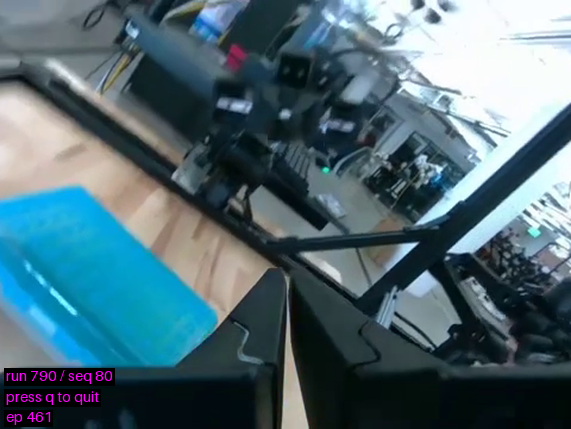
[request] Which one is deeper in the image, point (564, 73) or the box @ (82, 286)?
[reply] point (564, 73)
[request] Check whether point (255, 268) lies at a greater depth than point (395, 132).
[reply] no
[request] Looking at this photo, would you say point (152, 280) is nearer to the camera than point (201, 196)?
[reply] yes
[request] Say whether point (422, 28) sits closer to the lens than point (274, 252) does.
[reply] no
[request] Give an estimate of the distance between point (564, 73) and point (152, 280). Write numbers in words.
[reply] four hundred seventy-three centimetres
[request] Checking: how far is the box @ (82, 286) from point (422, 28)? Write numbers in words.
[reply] four hundred seventy-two centimetres
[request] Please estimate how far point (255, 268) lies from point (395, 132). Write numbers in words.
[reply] four hundred twenty-four centimetres
